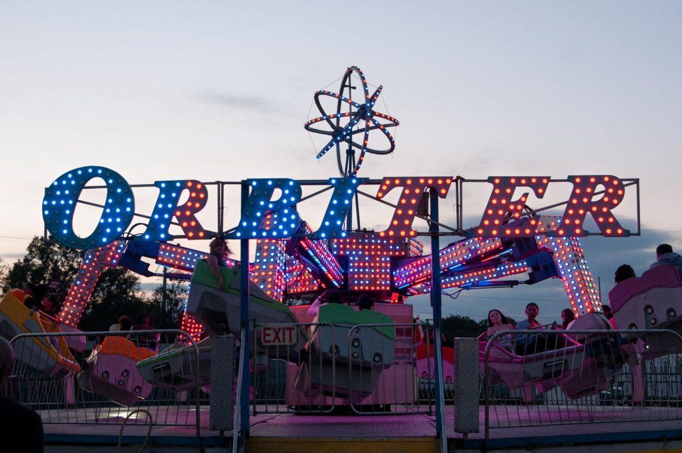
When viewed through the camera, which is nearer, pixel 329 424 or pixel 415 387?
pixel 329 424

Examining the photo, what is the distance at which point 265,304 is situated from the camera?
9.19 metres

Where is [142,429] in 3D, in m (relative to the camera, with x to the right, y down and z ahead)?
(-1.93, 1.98, 7.62)

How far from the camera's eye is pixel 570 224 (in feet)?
28.0

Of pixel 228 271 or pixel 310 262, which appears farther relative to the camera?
pixel 310 262

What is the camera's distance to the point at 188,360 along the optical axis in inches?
360

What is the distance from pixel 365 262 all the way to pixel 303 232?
4.85 m

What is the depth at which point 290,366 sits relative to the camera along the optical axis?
10562 millimetres

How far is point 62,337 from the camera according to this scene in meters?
10.4

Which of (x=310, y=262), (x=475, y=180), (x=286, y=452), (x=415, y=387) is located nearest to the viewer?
(x=286, y=452)

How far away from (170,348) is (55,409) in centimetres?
336

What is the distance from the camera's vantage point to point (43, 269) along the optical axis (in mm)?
53625

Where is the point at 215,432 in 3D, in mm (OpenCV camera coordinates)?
(-1209, 1985, 7555)

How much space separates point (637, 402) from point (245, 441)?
16.1ft

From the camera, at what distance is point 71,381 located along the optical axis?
1123cm

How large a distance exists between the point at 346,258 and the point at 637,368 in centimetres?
873

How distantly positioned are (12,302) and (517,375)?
21.2ft

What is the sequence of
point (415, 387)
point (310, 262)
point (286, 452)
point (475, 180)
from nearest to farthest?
point (286, 452), point (475, 180), point (415, 387), point (310, 262)

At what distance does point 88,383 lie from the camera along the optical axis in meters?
10.3

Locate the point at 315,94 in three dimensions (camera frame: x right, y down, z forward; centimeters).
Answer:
(-62, -327, 1931)

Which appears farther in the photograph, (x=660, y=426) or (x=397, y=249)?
(x=397, y=249)

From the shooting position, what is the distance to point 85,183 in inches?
353

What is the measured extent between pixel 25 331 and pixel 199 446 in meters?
4.03
